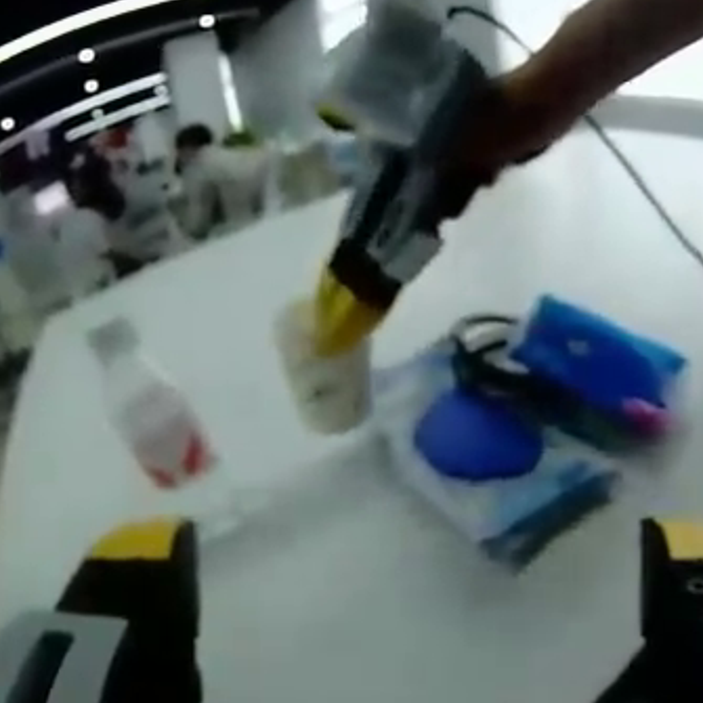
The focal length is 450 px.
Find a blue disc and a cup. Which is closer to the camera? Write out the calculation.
Blue disc: at (471, 439), depth ≈ 32.5 cm
Cup: at (332, 387), depth ≈ 29.0 cm
Comparison: 29.0 < 32.5
Closer to the camera: cup
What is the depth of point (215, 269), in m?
0.843
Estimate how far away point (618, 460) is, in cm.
29.5
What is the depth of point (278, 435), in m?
0.383
